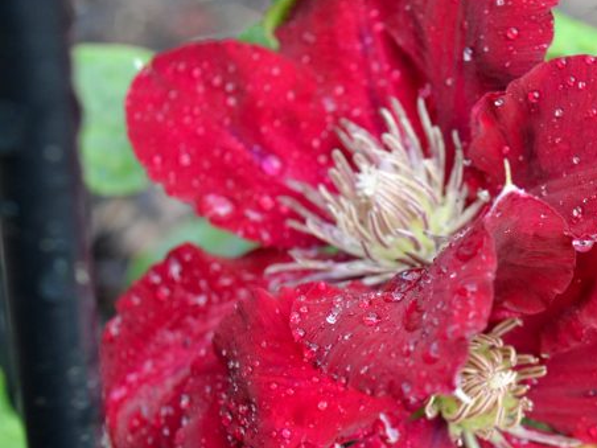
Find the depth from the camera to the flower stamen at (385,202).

approximately 39.7 centimeters

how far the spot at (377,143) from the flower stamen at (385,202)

approximately 2.7 centimeters

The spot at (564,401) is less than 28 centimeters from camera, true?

no

